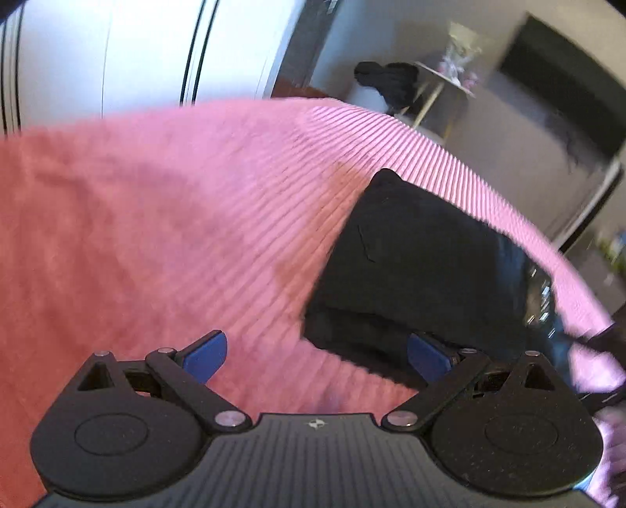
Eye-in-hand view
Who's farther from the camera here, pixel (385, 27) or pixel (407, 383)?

pixel (385, 27)

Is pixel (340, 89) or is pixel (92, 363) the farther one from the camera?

pixel (340, 89)

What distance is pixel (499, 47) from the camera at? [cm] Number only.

113.9

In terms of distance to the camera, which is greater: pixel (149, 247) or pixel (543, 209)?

pixel (543, 209)

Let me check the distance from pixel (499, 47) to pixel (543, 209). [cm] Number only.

101.8

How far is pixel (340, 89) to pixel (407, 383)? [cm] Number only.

231.2

